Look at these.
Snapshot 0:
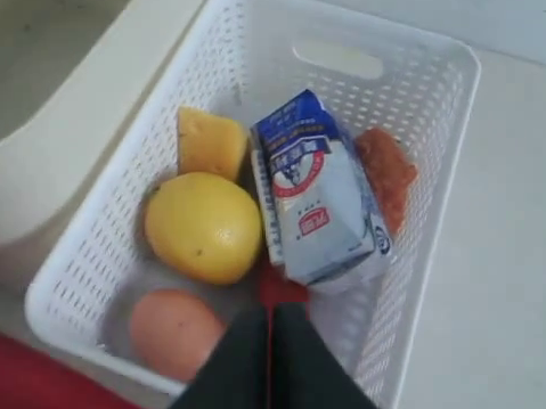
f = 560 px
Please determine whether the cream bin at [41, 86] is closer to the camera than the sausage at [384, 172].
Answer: no
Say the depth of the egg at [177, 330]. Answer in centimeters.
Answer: About 26.1cm.
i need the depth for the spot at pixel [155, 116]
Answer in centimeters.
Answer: The depth is 27.3cm.
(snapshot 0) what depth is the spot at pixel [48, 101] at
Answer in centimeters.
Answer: Estimated at 19.4cm.
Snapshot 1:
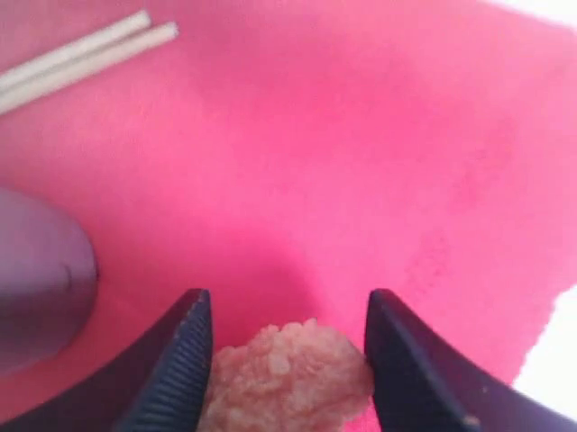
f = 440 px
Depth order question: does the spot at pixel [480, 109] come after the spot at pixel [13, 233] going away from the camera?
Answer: yes
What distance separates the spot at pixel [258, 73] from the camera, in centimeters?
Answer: The camera is 15.4cm from the spot at pixel [258, 73].
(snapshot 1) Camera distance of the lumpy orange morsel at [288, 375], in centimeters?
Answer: 10.6cm, roughly.
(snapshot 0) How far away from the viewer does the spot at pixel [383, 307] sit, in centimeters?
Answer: 28.1cm from the camera.
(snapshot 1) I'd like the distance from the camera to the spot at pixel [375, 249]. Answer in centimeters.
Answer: 14.2cm from the camera.
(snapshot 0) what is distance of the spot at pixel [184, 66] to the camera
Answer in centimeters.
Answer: Around 28.7cm.
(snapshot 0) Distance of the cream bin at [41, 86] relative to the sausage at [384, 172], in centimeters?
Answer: They're about 23.3cm apart.
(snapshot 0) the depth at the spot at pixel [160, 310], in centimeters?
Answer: About 26.8cm from the camera.
